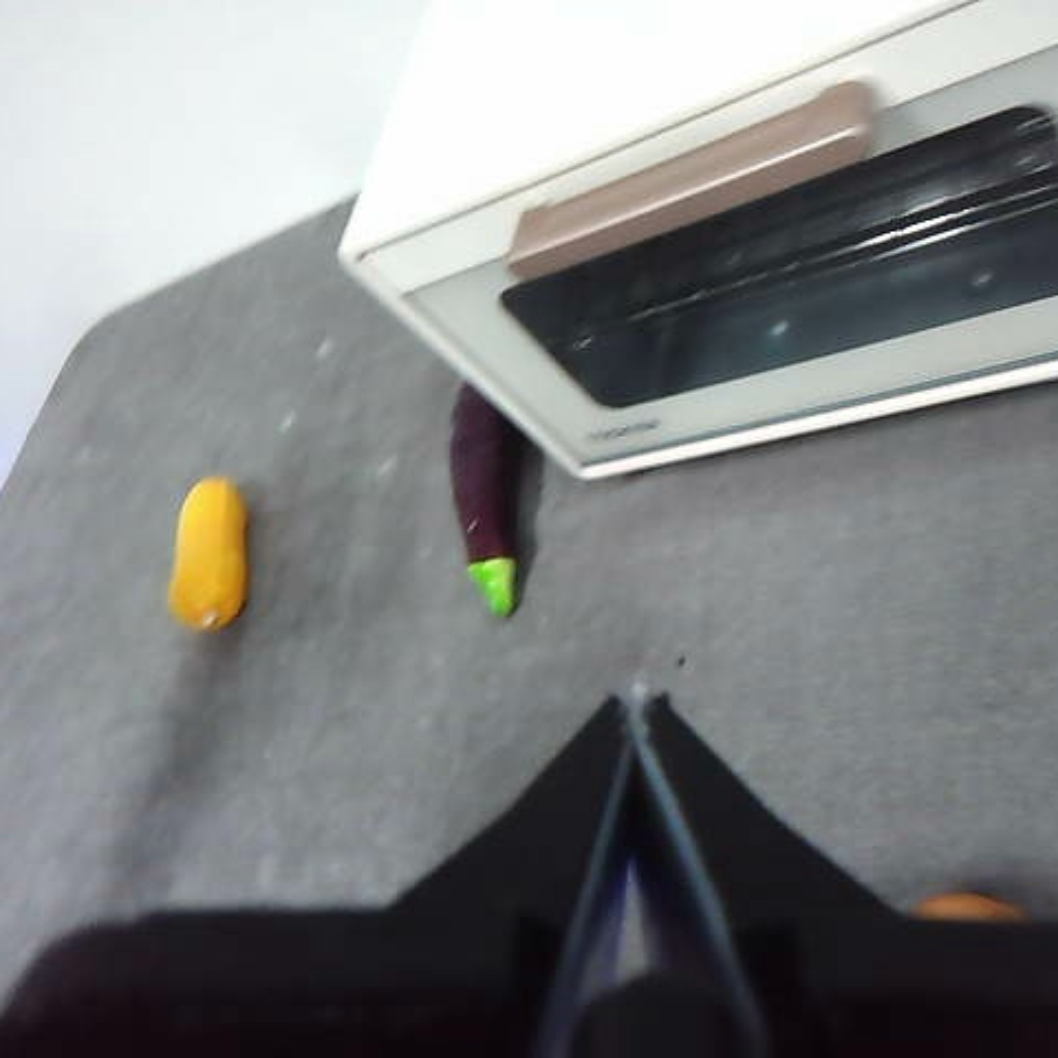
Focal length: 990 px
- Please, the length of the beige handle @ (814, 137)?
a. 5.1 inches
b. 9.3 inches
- a. 5.1 inches
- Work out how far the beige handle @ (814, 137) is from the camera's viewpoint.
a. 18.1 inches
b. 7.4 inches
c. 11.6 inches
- c. 11.6 inches
